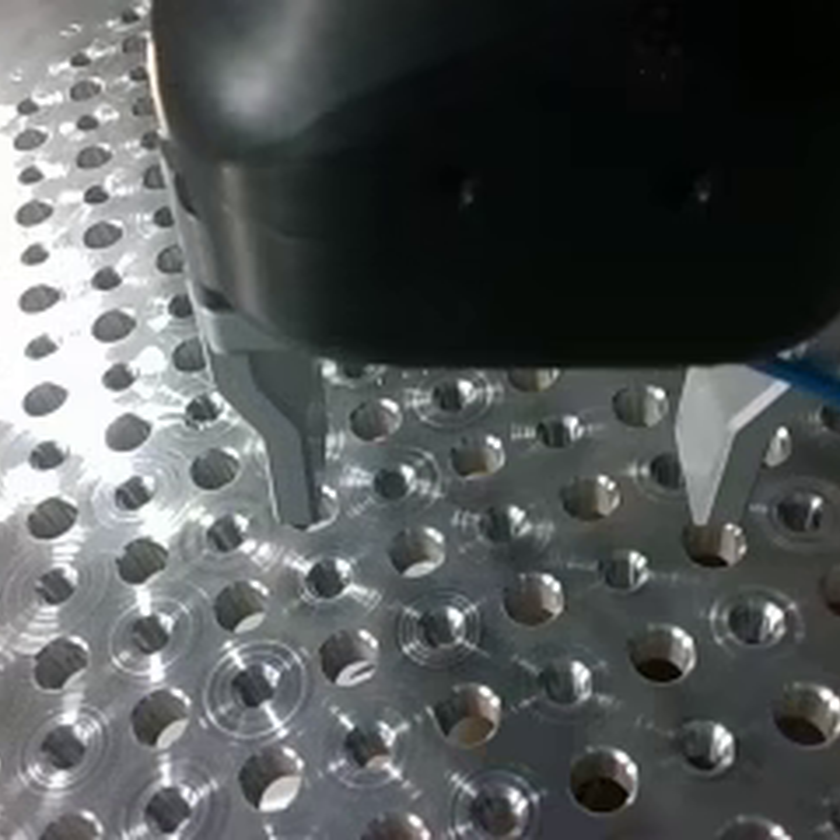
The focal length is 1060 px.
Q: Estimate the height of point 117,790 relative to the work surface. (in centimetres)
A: 0.0 centimeters
